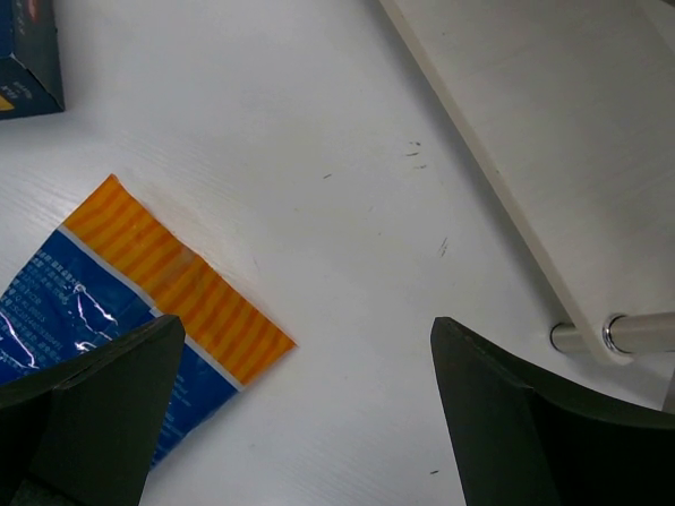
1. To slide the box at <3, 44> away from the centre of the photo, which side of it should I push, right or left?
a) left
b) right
b
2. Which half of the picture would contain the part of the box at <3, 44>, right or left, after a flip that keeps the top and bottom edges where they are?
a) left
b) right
b
